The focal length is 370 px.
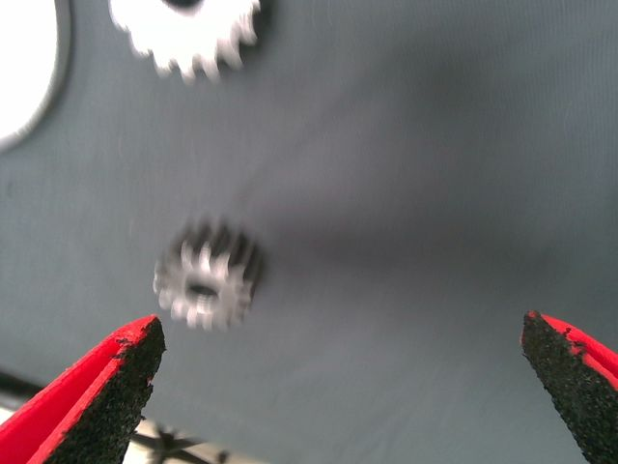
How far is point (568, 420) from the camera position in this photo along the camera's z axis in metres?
0.08

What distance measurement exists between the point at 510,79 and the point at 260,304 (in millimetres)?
146

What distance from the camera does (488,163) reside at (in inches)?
5.47

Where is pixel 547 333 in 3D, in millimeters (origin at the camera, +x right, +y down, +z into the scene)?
(55, 22, 86)

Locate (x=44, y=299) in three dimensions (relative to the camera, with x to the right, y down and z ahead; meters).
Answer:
(-0.153, 0.035, 0.212)

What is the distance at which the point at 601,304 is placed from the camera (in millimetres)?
168

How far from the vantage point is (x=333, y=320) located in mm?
194

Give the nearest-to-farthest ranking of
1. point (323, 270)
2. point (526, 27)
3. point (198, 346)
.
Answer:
point (526, 27) < point (323, 270) < point (198, 346)

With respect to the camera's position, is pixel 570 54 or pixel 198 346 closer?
pixel 570 54

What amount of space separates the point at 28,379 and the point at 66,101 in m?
0.22

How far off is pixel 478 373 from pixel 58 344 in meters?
0.26

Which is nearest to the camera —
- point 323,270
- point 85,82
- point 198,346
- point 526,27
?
point 526,27

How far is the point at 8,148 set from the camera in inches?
6.23

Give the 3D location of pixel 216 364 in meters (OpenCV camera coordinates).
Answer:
(-0.058, 0.077, 0.227)

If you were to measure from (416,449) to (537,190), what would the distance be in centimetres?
19.9

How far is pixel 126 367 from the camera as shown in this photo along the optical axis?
3.04 inches

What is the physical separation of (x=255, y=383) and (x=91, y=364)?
174 millimetres

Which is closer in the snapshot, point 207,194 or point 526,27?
point 526,27

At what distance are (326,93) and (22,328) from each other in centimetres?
23.6

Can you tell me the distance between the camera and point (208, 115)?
141 millimetres

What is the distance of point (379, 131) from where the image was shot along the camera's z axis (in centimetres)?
13.8

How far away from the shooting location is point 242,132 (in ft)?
0.47

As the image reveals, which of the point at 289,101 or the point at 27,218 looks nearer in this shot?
the point at 289,101
